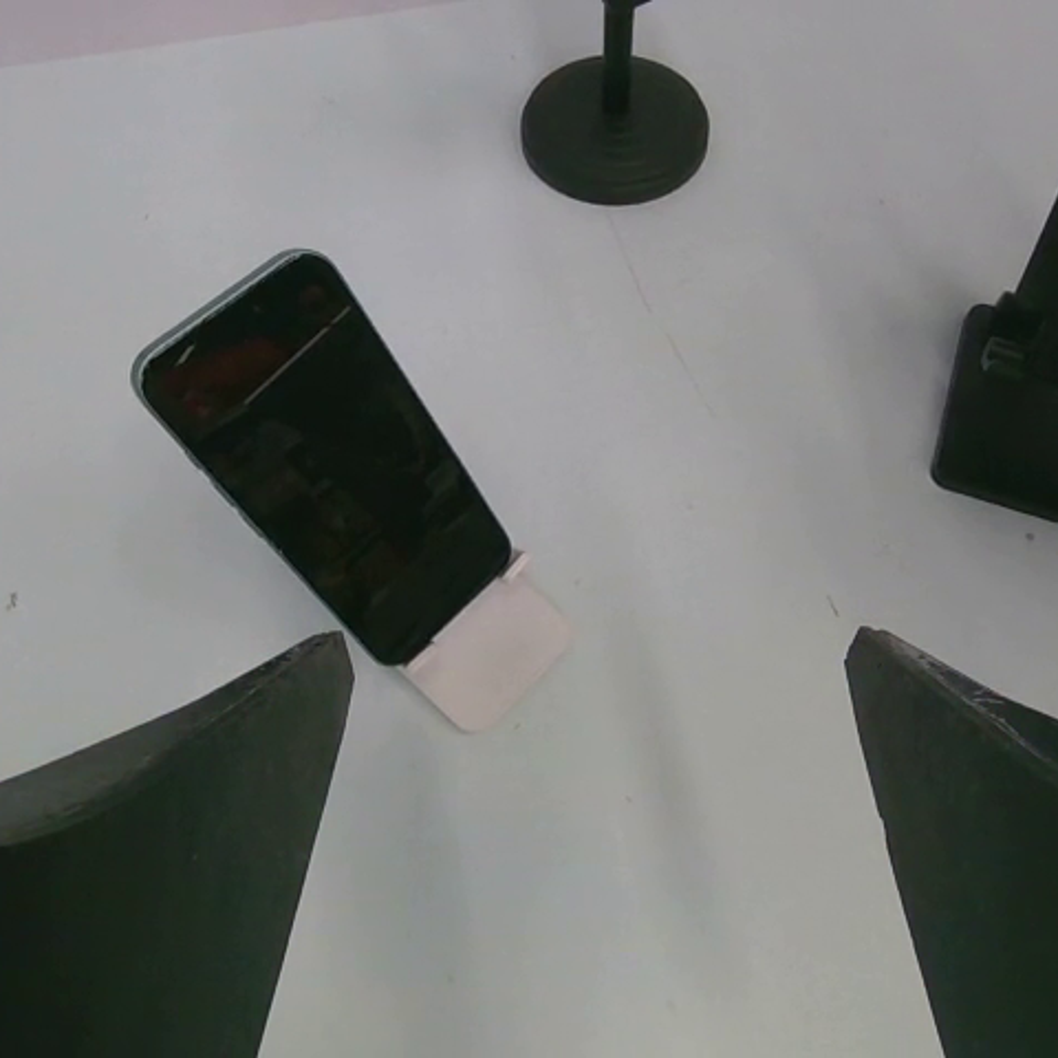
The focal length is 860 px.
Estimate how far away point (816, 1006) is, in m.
0.329
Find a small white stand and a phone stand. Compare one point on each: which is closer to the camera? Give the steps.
Small white stand: at (510, 633), depth ≈ 38.6 cm
Phone stand: at (613, 122), depth ≈ 49.9 cm
Compare the depths: 38.6 < 49.9
Closer: small white stand
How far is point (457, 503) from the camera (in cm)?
32.4
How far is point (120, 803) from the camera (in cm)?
8.0
